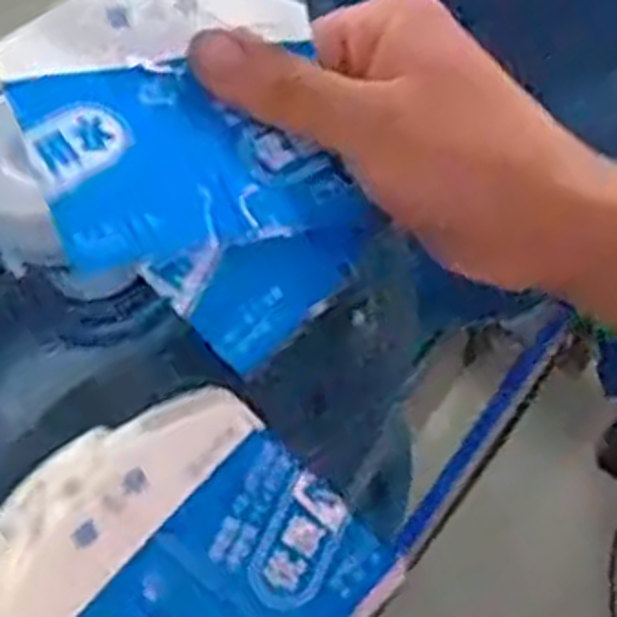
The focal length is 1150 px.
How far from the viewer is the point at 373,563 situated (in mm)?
360

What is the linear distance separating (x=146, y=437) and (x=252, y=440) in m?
0.032

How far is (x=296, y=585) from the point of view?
1.159 ft

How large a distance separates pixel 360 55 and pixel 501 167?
0.057 m

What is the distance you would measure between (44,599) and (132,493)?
0.040 m

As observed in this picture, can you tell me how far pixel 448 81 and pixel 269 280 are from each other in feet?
0.277

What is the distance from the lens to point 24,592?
343 millimetres

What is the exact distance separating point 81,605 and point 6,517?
0.034m

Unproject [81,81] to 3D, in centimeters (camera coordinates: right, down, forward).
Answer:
(-6.6, -6.6, 35.6)

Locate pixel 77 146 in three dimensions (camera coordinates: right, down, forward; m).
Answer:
(-0.065, -0.045, 0.344)

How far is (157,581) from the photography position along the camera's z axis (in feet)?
1.151

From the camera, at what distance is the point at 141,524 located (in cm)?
34.7

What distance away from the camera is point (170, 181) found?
1.157 ft

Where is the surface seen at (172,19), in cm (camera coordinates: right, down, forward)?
(-4.1, -8.7, 36.8)

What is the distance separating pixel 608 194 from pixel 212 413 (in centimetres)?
14.1

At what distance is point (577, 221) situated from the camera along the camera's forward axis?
1.199ft

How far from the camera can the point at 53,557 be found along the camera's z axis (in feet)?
1.126

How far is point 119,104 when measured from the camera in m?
0.356
